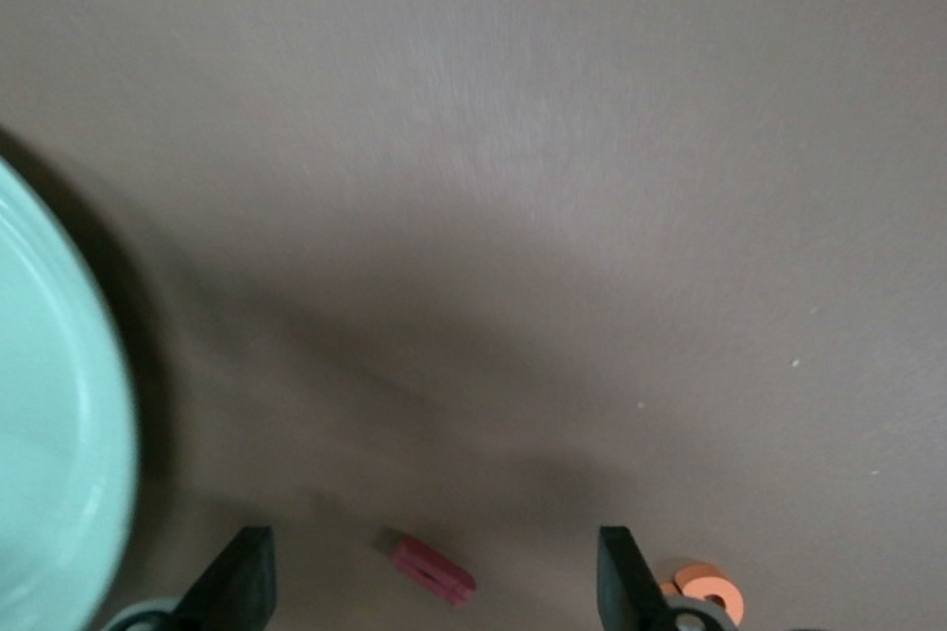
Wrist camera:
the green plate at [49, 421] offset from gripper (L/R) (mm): left by 111
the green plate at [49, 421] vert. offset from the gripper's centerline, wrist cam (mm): up by 30
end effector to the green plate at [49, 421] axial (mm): 12
